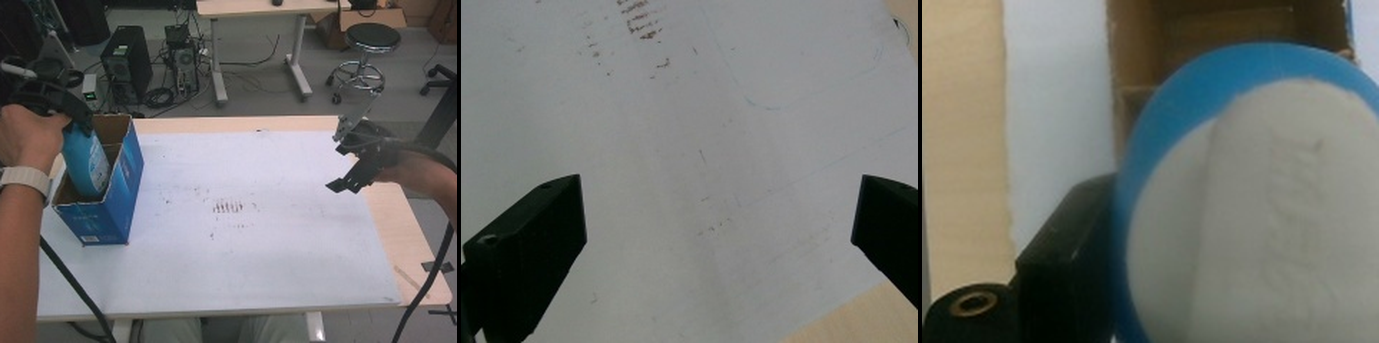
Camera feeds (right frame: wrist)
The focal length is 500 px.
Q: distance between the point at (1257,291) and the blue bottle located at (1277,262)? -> 0.2in
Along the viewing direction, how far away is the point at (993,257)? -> 16.4in
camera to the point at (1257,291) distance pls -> 2.5in
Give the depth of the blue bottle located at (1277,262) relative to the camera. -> 2.5in
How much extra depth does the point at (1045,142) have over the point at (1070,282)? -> 12.8in
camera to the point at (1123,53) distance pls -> 8.8in
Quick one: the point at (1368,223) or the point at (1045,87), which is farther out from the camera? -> The point at (1045,87)
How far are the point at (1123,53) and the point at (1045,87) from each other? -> 7.6in
